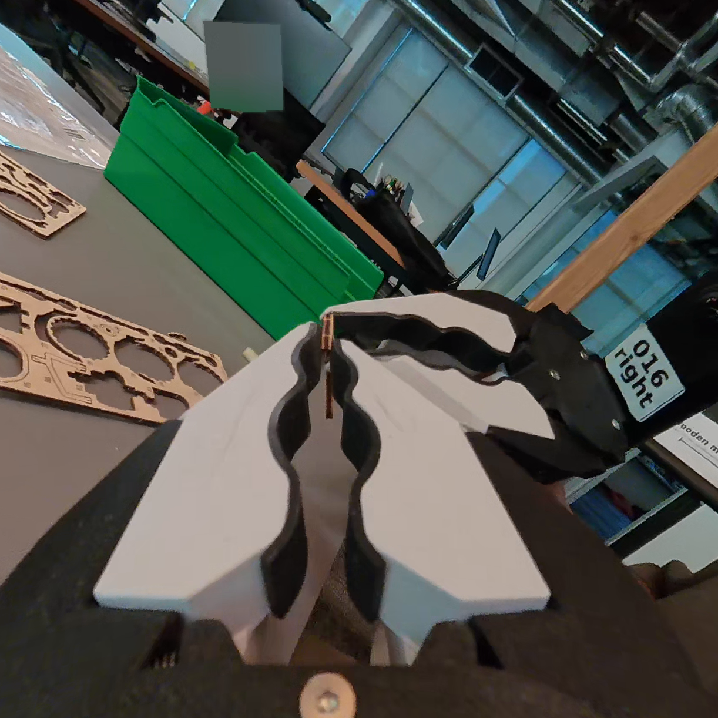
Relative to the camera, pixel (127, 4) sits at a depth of 2.5 m.
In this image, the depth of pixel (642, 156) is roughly 4.0 m.
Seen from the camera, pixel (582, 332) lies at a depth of 2.1 m.
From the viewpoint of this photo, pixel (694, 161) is 2.5 m away.
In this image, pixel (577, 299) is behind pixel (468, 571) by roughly 2.6 m.
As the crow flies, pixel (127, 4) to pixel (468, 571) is 3.4 m.
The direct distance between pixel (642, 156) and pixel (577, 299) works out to 2.1 m.
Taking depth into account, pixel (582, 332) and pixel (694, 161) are 1.1 m apart.
